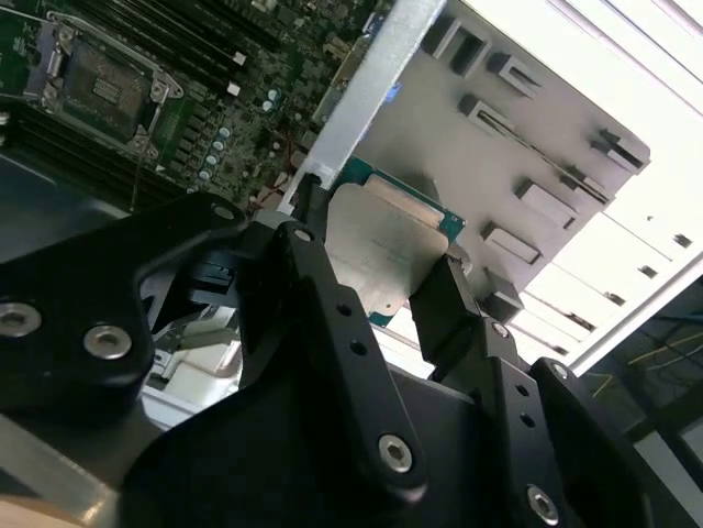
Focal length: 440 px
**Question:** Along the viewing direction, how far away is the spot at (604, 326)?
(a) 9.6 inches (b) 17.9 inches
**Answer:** (b) 17.9 inches

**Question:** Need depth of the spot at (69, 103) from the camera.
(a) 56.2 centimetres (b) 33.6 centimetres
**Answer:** (b) 33.6 centimetres

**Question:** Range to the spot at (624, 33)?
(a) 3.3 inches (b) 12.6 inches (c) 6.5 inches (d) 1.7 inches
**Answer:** (b) 12.6 inches

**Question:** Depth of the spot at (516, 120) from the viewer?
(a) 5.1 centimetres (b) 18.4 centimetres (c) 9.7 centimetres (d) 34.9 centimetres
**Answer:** (d) 34.9 centimetres

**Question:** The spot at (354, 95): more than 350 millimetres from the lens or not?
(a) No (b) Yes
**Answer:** (a) No

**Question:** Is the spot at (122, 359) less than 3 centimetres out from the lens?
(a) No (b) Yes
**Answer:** (a) No

